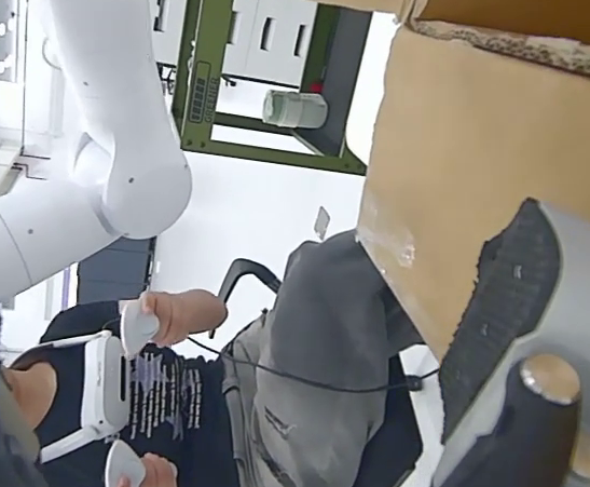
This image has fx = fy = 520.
The depth of the spot at pixel (239, 150) is 96.7 centimetres.
The real-world distance between the spot at pixel (239, 150) and the spot at pixel (456, 38) is approximately 77.8 centimetres.
Looking at the spot at pixel (354, 76) and the spot at pixel (456, 38), what sits nearer the lens is the spot at pixel (456, 38).
The picture puts the spot at pixel (250, 299) at a depth of 124.0 centimetres.
Comparing the spot at pixel (351, 338) with the spot at pixel (333, 52), the nearer to the camera is the spot at pixel (351, 338).
